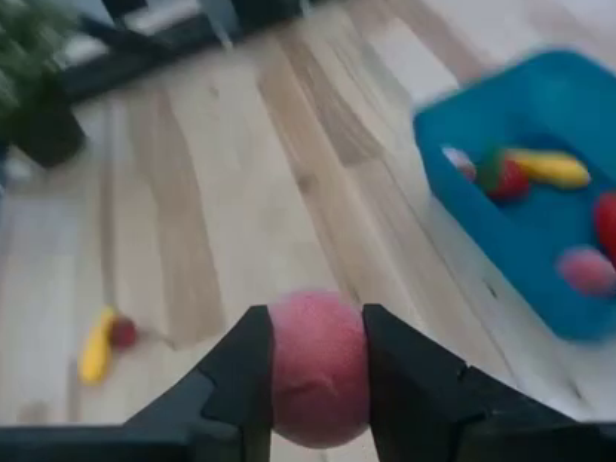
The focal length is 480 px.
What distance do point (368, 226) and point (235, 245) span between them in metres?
0.112

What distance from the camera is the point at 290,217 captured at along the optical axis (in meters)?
0.409

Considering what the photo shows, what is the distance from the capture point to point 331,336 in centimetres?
9.4

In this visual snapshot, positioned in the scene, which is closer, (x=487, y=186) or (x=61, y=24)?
(x=487, y=186)

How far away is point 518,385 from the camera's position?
29.0cm

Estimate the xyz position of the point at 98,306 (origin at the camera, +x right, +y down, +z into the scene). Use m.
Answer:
(-0.179, 0.065, 0.396)

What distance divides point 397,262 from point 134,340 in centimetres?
21.1

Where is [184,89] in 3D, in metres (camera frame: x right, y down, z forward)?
(-0.148, -0.169, 0.569)

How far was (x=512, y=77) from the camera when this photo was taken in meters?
0.367

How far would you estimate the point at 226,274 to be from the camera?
387 mm

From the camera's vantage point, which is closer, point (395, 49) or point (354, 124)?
point (354, 124)

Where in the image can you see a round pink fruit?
[315, 364]

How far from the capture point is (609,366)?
286mm

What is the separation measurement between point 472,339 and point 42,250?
1.305ft

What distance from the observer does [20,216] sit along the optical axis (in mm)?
497

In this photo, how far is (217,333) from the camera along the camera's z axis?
35.5 cm

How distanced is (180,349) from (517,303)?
9.31 inches

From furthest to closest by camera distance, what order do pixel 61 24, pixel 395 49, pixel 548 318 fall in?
pixel 395 49 → pixel 61 24 → pixel 548 318
